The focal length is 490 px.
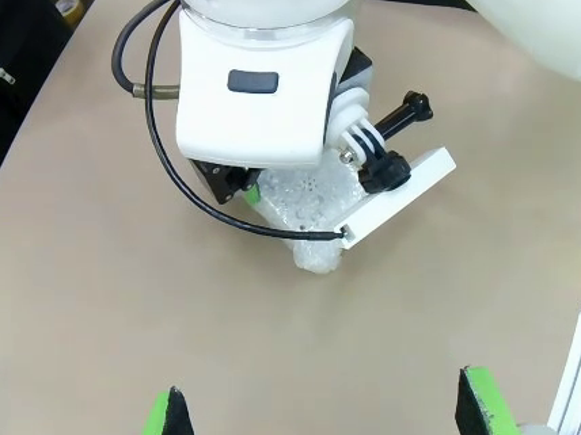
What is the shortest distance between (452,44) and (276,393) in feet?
1.258

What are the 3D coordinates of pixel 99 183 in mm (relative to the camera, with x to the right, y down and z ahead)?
(-185, -35, 454)

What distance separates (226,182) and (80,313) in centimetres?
20.9

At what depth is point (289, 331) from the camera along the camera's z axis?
15.97 inches

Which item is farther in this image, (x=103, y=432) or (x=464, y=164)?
(x=464, y=164)

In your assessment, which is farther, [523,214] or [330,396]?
[523,214]

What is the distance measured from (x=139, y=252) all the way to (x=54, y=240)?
93 mm

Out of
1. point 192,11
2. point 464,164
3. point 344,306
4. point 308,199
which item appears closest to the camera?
point 192,11

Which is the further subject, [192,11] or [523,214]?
[523,214]

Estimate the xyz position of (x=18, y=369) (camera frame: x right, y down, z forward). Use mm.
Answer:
(-264, 143, 409)

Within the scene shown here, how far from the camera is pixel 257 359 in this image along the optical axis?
0.401 meters

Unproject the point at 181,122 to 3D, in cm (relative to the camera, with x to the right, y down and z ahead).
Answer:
(-4.8, -4.2, 20.9)

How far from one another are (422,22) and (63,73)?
394 millimetres

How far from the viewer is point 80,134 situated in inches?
18.50

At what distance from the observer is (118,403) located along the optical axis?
1.301 feet

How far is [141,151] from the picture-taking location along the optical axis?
1.507 ft

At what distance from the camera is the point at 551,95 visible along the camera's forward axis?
1.477 feet

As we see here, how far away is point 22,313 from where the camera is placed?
1.389 ft

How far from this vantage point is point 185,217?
43.9 centimetres

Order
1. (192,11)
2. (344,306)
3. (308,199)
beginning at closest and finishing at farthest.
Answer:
(192,11), (308,199), (344,306)

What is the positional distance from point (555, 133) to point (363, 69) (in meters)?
0.299

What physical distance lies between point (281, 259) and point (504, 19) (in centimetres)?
29.4

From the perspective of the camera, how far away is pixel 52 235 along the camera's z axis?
44.3cm
